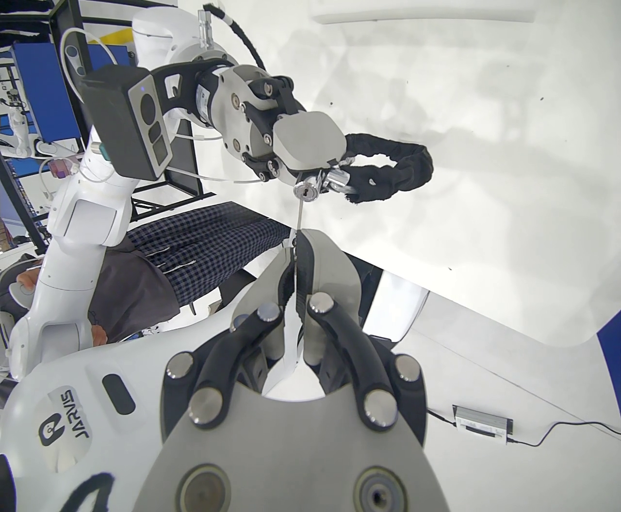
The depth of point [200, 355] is eight centimetres.
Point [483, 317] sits one hundred centimetres from the camera.
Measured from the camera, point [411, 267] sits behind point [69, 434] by twenty-two centimetres.
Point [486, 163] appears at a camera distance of thirty-three centimetres.
